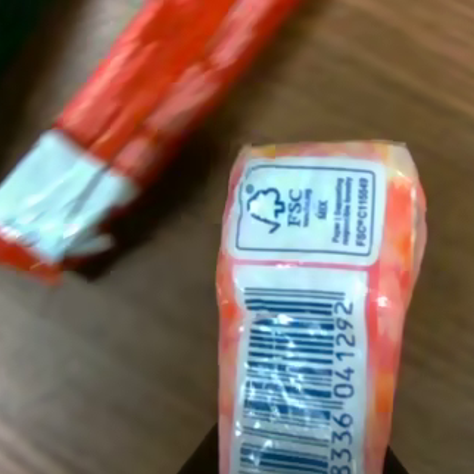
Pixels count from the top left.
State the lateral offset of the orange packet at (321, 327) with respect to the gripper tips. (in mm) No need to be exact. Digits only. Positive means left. -4
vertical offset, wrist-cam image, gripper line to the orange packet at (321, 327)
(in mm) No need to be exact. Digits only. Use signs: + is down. -35
